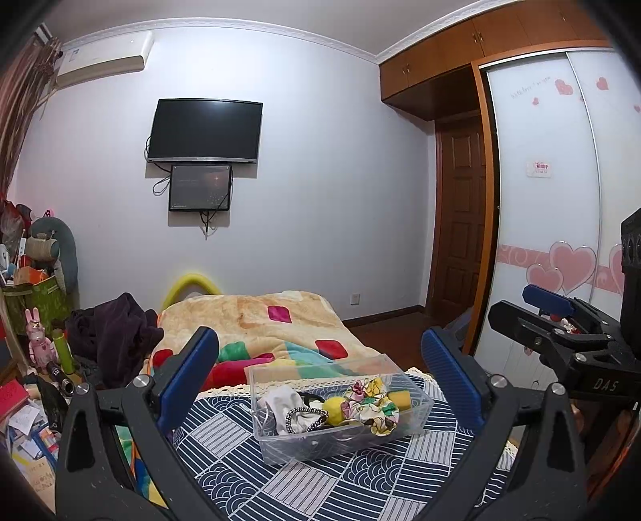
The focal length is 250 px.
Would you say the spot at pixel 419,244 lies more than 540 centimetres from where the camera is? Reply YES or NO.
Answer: NO
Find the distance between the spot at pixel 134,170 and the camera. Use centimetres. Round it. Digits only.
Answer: 115
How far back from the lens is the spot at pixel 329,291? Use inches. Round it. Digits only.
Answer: 76
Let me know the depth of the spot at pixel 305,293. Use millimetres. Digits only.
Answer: 1080
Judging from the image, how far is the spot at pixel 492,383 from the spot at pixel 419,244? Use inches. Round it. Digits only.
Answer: 96
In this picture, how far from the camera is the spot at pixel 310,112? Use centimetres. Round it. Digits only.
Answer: 161
